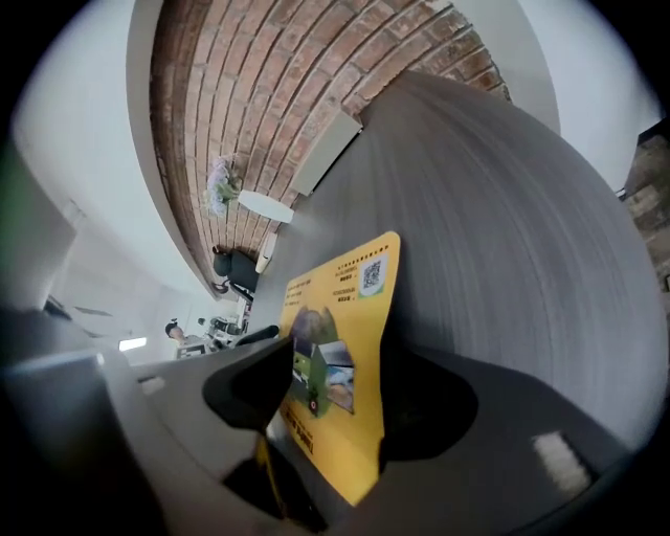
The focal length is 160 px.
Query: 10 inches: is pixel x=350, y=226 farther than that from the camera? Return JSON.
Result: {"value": false}
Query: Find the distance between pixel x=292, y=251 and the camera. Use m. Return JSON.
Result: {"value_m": 0.41}
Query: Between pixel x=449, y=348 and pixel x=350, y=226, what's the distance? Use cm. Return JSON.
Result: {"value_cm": 17}
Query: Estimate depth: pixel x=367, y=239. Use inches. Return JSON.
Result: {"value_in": 6}
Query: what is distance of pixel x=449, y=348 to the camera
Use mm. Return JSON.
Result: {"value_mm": 69}
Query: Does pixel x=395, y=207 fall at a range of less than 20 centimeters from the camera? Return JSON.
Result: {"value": true}
